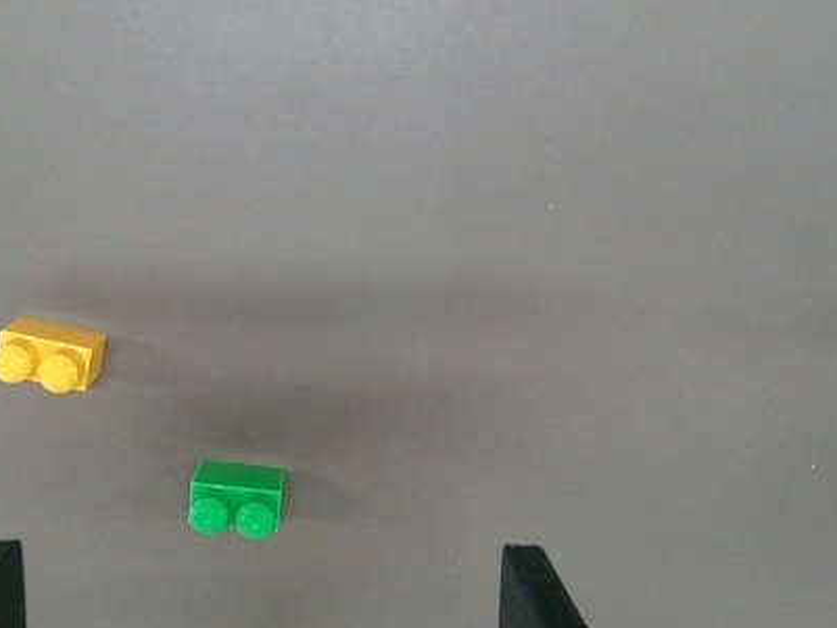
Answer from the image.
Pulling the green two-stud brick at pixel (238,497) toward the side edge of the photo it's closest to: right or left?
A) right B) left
B
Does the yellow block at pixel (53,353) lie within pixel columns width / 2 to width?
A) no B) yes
A
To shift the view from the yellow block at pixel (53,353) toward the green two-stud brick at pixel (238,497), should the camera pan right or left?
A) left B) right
B
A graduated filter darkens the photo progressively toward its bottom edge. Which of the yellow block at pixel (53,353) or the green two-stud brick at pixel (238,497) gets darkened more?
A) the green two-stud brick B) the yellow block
A
